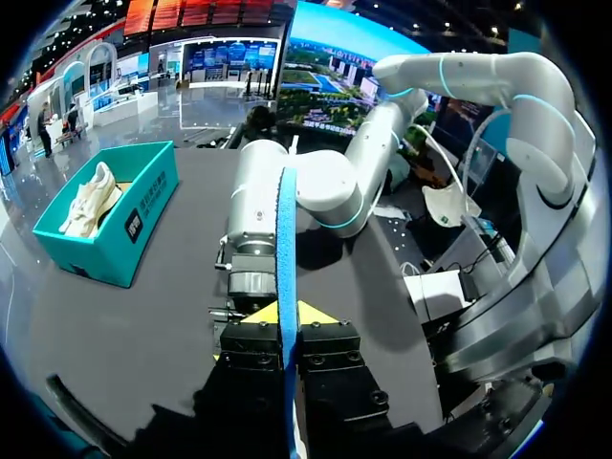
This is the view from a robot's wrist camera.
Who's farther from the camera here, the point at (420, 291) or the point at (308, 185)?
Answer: the point at (420, 291)
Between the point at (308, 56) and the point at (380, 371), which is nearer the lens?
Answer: the point at (380, 371)
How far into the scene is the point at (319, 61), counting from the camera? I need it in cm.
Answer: approximately 147.7 centimeters
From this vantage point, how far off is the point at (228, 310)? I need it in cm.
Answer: approximately 25.1 centimeters
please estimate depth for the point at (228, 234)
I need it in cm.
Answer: approximately 28.1 centimeters
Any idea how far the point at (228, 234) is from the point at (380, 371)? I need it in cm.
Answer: approximately 35.3 centimeters
